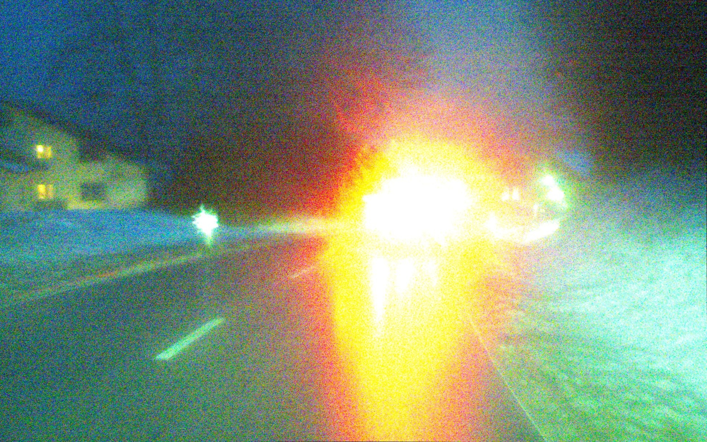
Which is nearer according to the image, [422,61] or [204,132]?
[204,132]

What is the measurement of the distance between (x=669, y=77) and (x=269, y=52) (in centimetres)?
2218

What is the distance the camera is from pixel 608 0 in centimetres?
3407

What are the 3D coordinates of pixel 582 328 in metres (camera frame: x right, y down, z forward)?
(2.88, 1.39, 15.71)

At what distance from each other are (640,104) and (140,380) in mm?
28817

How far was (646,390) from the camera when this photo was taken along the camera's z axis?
9793 millimetres

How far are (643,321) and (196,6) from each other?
4078 centimetres

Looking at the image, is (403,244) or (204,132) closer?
(403,244)

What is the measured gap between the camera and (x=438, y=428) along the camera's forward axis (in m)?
8.44

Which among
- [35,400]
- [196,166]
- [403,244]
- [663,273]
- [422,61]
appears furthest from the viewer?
[422,61]

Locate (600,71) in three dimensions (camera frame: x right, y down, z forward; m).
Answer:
(7.12, -4.10, 35.97)

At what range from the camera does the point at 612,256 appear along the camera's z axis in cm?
2299

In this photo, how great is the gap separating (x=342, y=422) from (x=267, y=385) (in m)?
1.63

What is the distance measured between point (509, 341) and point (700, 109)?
55.5ft

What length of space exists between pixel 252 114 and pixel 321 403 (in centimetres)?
4361

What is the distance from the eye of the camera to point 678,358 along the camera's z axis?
39.7ft

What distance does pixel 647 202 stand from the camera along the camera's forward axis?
26.5m

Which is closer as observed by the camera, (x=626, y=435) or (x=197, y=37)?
(x=626, y=435)

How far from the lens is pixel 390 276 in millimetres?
33731

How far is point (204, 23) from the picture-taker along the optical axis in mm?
53237

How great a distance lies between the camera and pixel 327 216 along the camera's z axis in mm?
62622

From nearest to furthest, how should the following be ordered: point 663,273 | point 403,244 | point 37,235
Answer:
point 663,273
point 37,235
point 403,244

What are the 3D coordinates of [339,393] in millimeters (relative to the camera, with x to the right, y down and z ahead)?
(-88, 1361, 9795)
